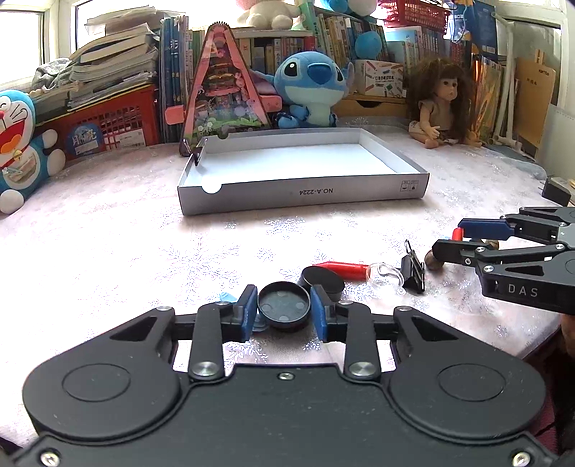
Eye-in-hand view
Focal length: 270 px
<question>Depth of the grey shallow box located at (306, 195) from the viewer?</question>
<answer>About 29.2 cm.</answer>
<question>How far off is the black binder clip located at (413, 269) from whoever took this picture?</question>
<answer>The camera is 19.6 cm from the black binder clip located at (413, 269).</answer>
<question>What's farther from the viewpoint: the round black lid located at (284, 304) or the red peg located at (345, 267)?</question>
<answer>The red peg is more distant.</answer>
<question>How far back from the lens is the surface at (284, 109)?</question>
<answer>51.3 cm, roughly.</answer>
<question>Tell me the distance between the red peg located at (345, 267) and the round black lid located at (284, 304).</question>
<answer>They're about 6.5 cm apart.</answer>
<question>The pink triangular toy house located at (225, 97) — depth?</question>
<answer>Roughly 45.4 cm.</answer>
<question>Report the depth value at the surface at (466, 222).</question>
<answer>The depth is 21.4 cm.</answer>
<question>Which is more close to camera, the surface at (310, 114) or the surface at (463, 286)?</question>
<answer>It's the surface at (463, 286).</answer>
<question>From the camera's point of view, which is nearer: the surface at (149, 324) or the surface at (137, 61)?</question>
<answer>The surface at (149, 324), it seems.</answer>
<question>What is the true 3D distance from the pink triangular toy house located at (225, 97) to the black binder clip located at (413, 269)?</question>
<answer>Somewhere around 43.6 cm.</answer>
